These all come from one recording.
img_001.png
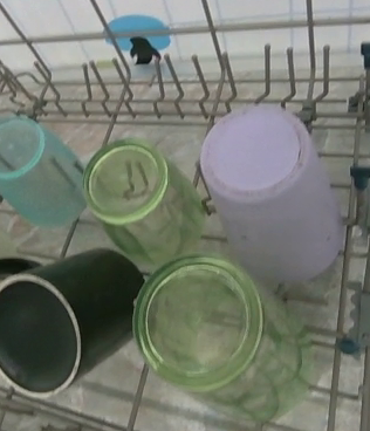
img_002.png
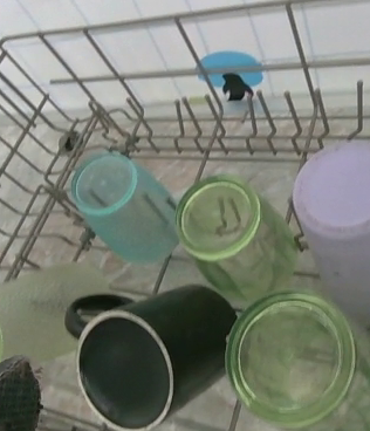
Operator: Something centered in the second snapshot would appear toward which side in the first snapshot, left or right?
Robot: Left
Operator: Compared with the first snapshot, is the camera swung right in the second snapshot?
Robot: No
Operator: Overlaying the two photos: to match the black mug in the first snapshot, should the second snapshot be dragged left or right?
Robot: Left
